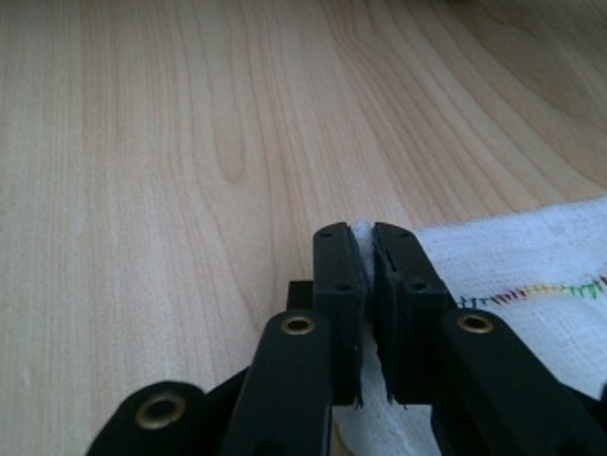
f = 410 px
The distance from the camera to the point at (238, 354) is 0.10 m.
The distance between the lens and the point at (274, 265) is 0.12 m.
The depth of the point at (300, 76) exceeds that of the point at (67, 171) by 0.02 m.
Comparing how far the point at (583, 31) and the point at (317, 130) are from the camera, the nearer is the point at (317, 130).
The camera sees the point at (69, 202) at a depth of 0.12 m.
